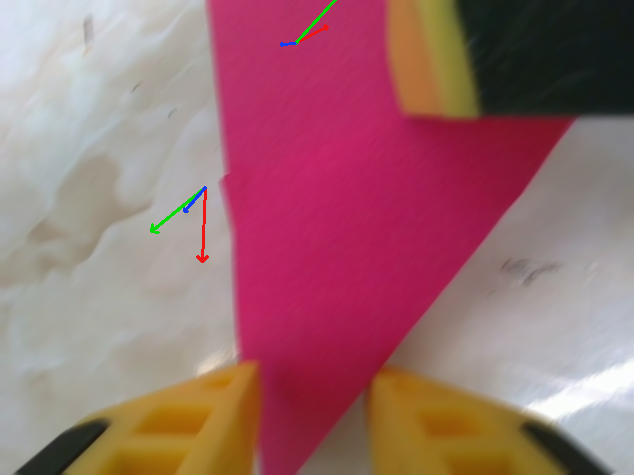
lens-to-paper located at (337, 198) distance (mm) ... 94
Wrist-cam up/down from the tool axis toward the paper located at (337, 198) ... up
